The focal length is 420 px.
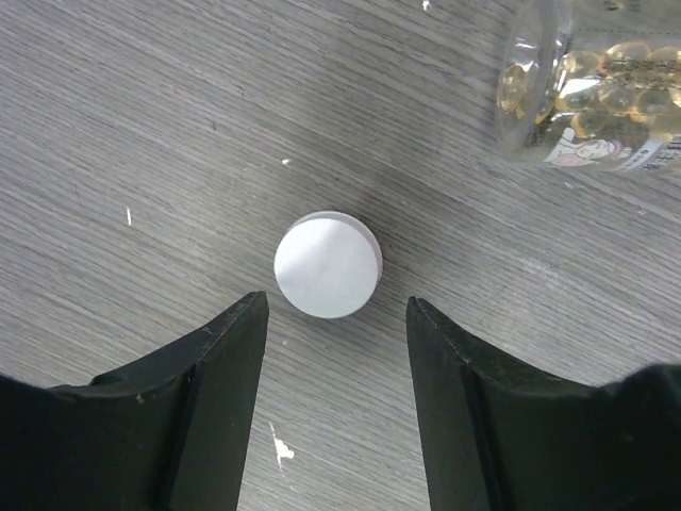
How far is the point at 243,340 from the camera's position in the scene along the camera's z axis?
114mm

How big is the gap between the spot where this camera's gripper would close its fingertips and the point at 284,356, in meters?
0.04

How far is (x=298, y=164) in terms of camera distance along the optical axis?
6.24 inches

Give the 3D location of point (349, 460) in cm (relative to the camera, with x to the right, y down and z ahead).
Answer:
(0.4, 9.1, 18.6)

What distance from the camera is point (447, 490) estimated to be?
9.6cm

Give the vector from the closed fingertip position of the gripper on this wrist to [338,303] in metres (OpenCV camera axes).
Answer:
(0.002, 0.000, 0.004)

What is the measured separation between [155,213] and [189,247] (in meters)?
0.02

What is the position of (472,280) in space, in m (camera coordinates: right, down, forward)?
(0.051, 0.009, 0.162)

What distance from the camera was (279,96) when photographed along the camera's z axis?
0.15 metres

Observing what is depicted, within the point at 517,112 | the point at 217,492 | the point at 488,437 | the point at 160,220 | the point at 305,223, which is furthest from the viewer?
the point at 160,220

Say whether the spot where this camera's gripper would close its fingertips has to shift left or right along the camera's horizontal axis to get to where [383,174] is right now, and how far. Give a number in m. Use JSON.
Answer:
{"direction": "right", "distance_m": 0.018}

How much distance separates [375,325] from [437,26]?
113 mm

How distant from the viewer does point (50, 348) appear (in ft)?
0.61

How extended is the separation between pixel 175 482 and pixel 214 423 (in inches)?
0.69

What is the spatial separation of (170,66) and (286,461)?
17.2 cm

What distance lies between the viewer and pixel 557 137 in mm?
109

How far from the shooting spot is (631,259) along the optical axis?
0.15 metres

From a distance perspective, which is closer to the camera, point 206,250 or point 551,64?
point 551,64

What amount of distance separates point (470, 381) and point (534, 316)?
96 mm

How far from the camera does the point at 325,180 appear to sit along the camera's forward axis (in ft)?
0.52

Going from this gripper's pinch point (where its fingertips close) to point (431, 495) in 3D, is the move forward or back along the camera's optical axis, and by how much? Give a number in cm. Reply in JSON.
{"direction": "back", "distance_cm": 3.8}

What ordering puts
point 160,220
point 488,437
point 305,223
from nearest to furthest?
point 488,437 < point 305,223 < point 160,220

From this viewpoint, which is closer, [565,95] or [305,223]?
[565,95]

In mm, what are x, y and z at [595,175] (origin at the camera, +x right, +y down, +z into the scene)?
(92, -30, 149)

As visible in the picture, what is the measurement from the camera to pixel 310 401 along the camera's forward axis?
18.1cm

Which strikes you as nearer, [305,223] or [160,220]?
[305,223]

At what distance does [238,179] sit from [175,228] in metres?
0.03
